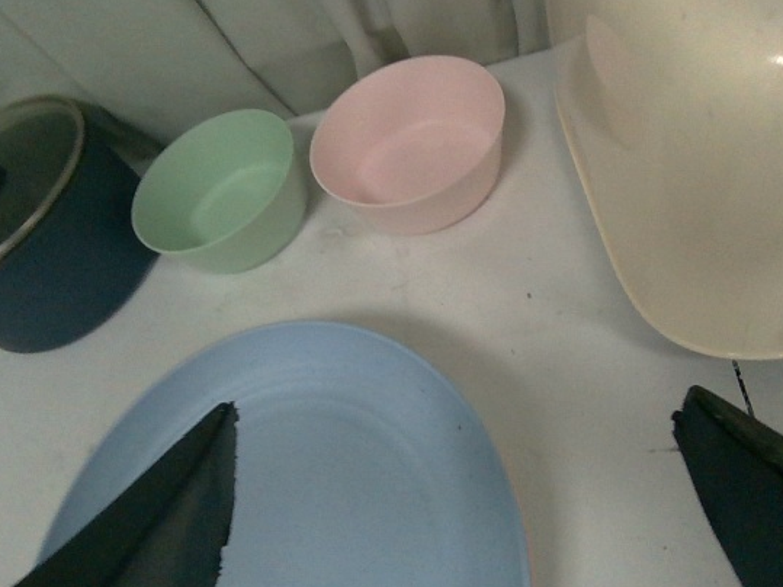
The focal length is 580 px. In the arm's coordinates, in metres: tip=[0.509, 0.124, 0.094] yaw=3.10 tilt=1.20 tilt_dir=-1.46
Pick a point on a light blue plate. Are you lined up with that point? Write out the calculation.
Light blue plate: at (376, 510)
Spot straight below the gripper: (550, 576)
Offset right in the picture: about -0.071 m
Offset up in the picture: about 0.030 m
Picture right, in the arm's axes = (cos(yaw), sin(yaw)) = (cos(3.10), sin(3.10)) = (-0.999, 0.042)
Picture up, in the arm's axes = (-sin(yaw), cos(yaw)) = (-0.042, -0.999)
Move = offset right * picture right + offset up * picture up = -0.071 * (-0.999, 0.042) + 0.030 * (-0.042, -0.999) = (0.070, -0.033) m
New position = tip + move = (0.509, 0.124) + (0.070, -0.033) = (0.579, 0.091) m
Distance to move = sqrt(0.070^2 + (-0.033)^2) = 0.077 m
Lined up (within 0.02 m)? 0.077 >= 0.02, so no
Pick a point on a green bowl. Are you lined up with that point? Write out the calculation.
Green bowl: at (221, 198)
Spot straight below the gripper: (550, 576)
Offset right in the picture: about -0.190 m
Offset up in the picture: about 0.251 m
Picture right, in the arm's axes = (cos(yaw), sin(yaw)) = (cos(3.10), sin(3.10)) = (-0.999, 0.042)
Picture up, in the arm's axes = (-sin(yaw), cos(yaw)) = (-0.042, -0.999)
Move = offset right * picture right + offset up * picture up = -0.190 * (-0.999, 0.042) + 0.251 * (-0.042, -0.999) = (0.179, -0.259) m
New position = tip + move = (0.509, 0.124) + (0.179, -0.259) = (0.688, -0.135) m
Distance to move = sqrt(0.179^2 + (-0.259)^2) = 0.315 m
Lined up (within 0.02 m)? 0.315 >= 0.02, so no
